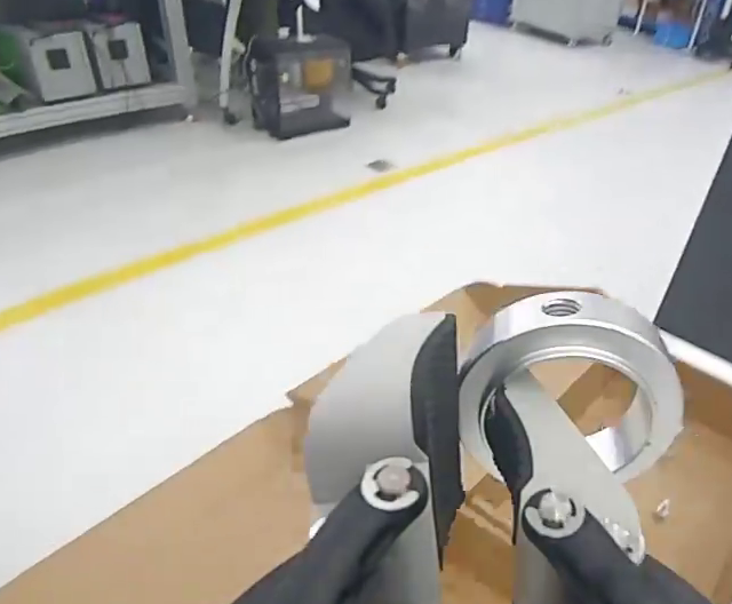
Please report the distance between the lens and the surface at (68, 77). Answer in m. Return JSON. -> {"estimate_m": 2.82}
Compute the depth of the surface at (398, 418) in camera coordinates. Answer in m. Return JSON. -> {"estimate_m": 0.09}
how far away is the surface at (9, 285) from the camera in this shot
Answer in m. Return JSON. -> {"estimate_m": 2.03}
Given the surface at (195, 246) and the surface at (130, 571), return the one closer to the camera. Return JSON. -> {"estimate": "surface at (130, 571)"}
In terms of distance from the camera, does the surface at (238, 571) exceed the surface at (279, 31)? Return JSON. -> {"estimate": false}
